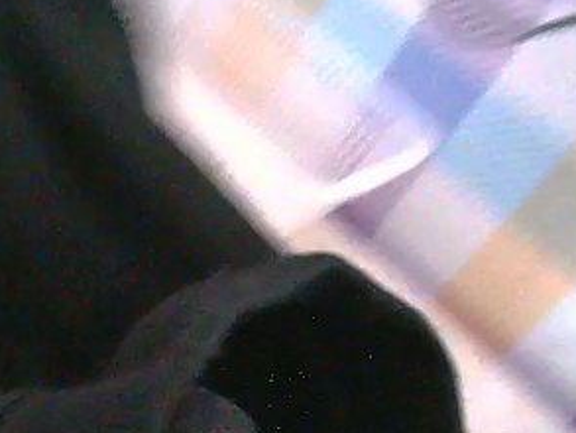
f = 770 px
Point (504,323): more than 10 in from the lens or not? yes
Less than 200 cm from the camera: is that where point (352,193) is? yes
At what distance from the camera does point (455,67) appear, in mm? Around 744 mm.
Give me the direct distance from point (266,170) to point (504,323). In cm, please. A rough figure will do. approx 27 cm
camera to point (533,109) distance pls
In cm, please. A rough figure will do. Approximately 72 cm.
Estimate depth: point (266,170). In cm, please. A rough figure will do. Around 76 cm.
